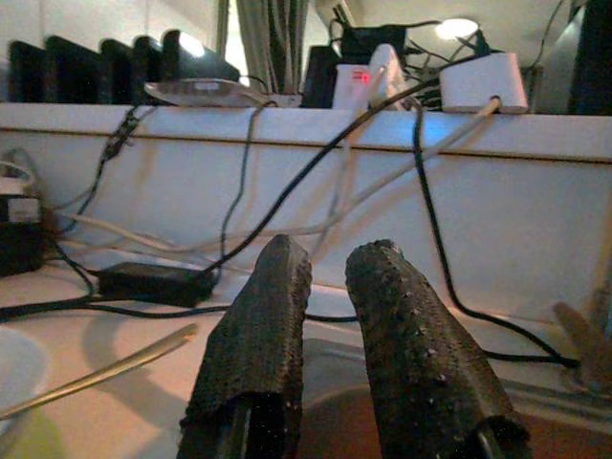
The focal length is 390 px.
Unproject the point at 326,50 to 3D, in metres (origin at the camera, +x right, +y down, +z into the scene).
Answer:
(0.027, -0.220, 0.480)

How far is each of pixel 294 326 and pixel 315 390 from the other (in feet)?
0.866

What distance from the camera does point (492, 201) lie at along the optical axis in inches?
15.01

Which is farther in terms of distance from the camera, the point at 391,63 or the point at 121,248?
the point at 121,248

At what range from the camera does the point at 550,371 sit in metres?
0.353

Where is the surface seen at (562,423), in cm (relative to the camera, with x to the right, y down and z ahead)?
(20.8, 16.0, 30.7)

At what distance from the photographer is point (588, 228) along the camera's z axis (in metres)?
0.359

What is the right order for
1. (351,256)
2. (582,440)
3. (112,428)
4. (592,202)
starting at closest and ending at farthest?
1. (351,256)
2. (112,428)
3. (582,440)
4. (592,202)

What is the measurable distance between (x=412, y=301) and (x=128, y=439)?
23.5 centimetres

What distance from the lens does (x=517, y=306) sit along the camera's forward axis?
0.390m

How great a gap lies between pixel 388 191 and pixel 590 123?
188mm

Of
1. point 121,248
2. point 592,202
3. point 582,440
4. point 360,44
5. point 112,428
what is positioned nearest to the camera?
point 112,428

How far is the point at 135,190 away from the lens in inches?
20.91

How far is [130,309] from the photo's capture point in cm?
43.0

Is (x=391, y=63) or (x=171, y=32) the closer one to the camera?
(x=391, y=63)

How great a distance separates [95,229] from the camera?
1.839 feet

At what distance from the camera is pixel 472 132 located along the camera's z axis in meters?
0.362

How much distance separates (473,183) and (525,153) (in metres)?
0.053

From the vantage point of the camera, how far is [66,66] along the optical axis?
61.2 centimetres

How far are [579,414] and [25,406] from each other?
37.9 centimetres

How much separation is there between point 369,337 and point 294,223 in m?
0.372

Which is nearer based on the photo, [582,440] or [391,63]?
[582,440]

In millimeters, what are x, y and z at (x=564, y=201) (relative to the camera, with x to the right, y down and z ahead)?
(248, -23, 362)
